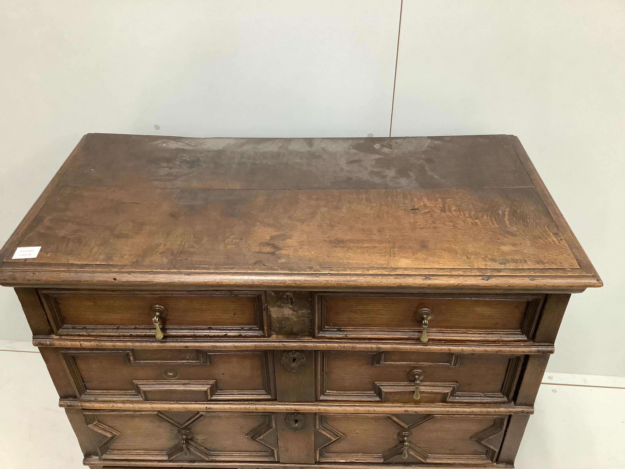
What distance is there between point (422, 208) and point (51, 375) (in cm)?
111

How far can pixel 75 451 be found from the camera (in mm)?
1919

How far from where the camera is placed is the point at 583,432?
1.99 meters

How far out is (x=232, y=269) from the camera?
1.19 meters

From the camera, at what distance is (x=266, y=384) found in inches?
56.9

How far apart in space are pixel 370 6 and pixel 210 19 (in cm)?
49

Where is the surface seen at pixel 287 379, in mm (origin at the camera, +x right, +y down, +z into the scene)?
(-70, 398, 1405)

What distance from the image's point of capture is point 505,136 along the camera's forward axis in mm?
1646

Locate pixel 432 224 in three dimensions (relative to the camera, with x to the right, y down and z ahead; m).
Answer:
(0.31, -0.03, 1.31)

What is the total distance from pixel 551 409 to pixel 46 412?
80.0 inches

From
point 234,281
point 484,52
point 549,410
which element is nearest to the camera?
point 234,281

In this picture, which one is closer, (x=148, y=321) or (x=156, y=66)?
(x=148, y=321)

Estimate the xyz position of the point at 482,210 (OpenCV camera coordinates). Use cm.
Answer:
(45, -6, 135)

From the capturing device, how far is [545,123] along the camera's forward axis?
1712 mm

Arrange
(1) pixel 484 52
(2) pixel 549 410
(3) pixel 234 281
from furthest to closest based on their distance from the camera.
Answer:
1. (2) pixel 549 410
2. (1) pixel 484 52
3. (3) pixel 234 281

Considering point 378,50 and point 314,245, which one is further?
point 378,50

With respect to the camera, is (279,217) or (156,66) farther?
(156,66)

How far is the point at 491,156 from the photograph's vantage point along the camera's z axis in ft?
5.09

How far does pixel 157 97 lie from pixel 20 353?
1372 millimetres

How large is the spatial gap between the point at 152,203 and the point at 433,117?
96 centimetres

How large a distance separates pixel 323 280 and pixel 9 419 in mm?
1609

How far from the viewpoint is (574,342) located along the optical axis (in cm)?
216

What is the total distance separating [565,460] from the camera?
1.90 m
